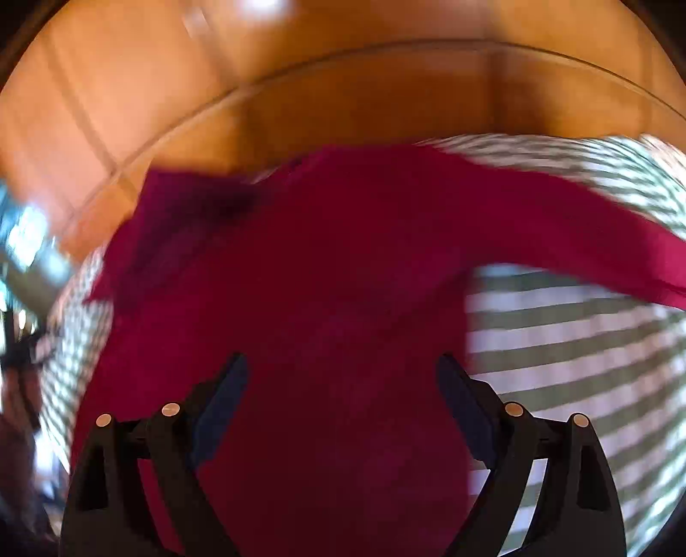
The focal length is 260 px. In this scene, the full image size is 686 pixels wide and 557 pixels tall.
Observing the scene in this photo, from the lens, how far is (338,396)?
0.153m

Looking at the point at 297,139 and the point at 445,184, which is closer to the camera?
the point at 445,184

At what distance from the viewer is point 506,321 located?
0.154 meters

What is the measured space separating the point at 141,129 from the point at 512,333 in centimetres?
65.3

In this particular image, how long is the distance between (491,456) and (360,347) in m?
0.114

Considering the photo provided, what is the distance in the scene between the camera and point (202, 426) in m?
0.069

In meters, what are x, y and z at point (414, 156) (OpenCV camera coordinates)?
(0.069, -0.126, 0.230)

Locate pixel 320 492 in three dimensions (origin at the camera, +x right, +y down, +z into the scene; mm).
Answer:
(-14, 122, 120)

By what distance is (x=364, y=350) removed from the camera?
16.5 cm

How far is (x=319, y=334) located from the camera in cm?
17.8

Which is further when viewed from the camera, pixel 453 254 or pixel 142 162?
pixel 142 162

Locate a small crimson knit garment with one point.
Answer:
(326, 274)

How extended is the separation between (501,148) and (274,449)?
38.4 cm

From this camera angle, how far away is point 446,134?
1.138 feet

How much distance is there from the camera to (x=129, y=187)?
46.4 centimetres

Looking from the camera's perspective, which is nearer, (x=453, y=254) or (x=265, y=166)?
(x=453, y=254)

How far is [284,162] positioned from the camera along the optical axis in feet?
1.393

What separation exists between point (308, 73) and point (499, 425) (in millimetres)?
432
